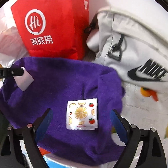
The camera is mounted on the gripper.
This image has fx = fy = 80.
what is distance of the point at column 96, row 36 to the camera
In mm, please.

178 millimetres

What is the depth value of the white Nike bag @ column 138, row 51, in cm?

12.8 centimetres

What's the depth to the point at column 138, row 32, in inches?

4.2 inches

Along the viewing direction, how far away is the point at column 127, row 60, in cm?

15.1 centimetres

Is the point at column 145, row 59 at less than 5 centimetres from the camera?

no

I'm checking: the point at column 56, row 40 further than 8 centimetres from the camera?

yes

